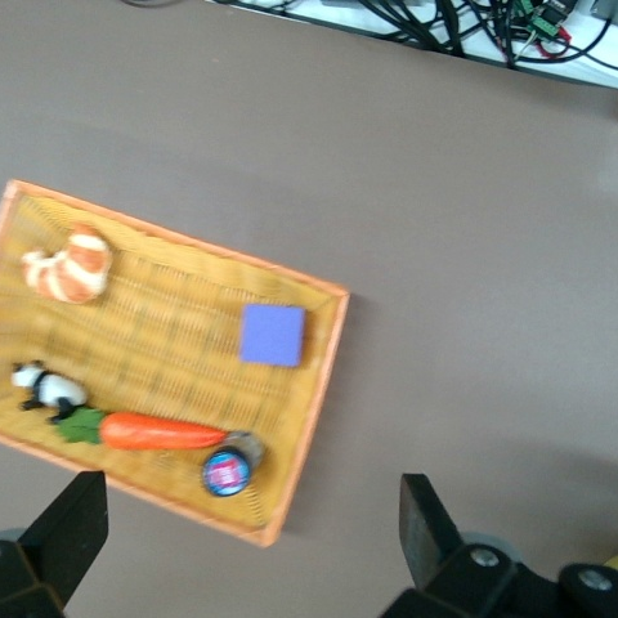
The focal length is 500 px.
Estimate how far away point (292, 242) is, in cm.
57.9
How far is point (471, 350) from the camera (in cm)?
56.2
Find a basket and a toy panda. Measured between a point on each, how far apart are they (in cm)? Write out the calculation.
Basket: pixel (149, 348), depth ≈ 59.2 cm
Toy panda: pixel (56, 392), depth ≈ 57.1 cm
Offset in the image plane ≈ 11.4 cm
Depth offset = 59.2 - 57.1 = 2.1 cm
Distance = √(offset in the image plane² + depth offset²) = √(11.4² + 2.1²) = 11.6 cm
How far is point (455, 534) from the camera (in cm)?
11.6
